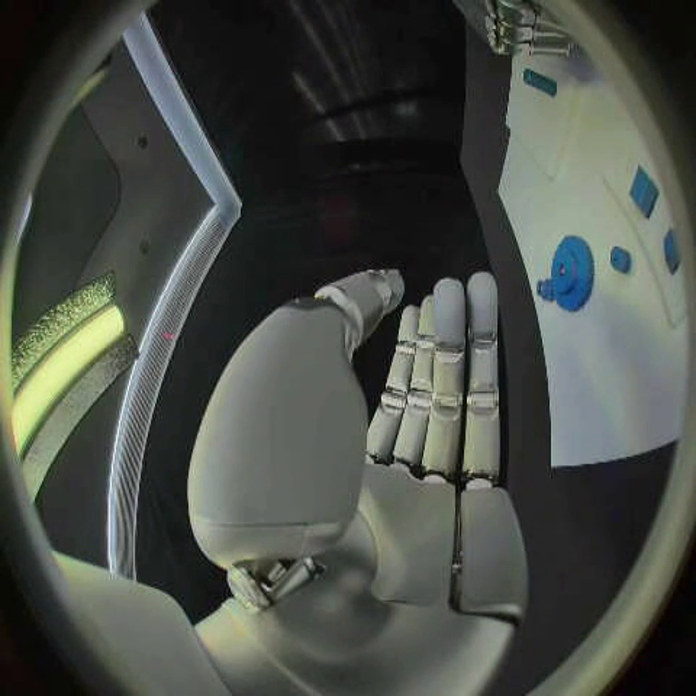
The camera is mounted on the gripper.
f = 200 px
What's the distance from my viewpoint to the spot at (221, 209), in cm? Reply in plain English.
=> The estimated depth of the spot at (221, 209) from the camera is 123.5 cm.
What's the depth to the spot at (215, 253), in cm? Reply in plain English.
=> The estimated depth of the spot at (215, 253) from the camera is 118.3 cm.
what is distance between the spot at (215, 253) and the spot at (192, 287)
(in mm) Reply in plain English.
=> Measured point to point, the spot at (215, 253) and the spot at (192, 287) are 273 mm apart.
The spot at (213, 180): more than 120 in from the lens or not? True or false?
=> False.
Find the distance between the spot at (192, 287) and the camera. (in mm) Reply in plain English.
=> The spot at (192, 287) appears at a camera distance of 1063 mm.
